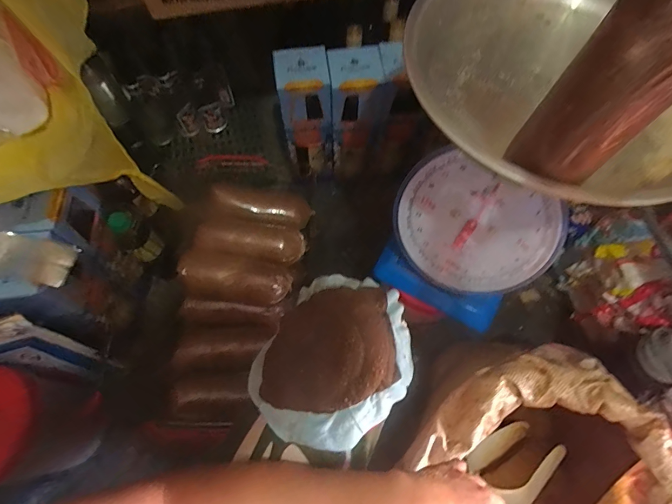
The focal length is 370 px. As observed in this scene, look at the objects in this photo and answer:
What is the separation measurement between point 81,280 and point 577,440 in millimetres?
900

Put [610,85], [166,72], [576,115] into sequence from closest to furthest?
[610,85], [576,115], [166,72]

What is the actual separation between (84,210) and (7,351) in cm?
24.2

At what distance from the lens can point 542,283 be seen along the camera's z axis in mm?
838

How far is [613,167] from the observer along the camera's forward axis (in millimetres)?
346

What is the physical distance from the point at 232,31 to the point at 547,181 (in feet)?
2.543

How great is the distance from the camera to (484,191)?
474 millimetres

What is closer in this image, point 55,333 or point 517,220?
point 517,220

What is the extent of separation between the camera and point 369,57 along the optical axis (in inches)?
26.82

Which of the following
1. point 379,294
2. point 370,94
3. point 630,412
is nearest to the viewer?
point 379,294

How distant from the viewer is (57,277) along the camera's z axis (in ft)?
1.717

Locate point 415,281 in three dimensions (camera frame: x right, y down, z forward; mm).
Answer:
(122, 45, 577)

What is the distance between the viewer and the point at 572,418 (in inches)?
27.25

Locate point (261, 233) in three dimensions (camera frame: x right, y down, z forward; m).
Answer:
(-0.120, -0.030, 0.606)

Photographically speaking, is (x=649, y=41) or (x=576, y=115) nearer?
(x=649, y=41)

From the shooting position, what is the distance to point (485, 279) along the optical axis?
20.64 inches

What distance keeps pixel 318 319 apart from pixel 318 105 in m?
0.493

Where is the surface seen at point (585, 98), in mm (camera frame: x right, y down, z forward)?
(158, -97, 237)

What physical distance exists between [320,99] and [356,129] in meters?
0.103

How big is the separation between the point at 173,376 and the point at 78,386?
0.926 feet

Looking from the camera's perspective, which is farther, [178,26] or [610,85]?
[178,26]

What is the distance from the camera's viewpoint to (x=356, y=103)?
69.2 centimetres

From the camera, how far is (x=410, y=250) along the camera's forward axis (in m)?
0.548
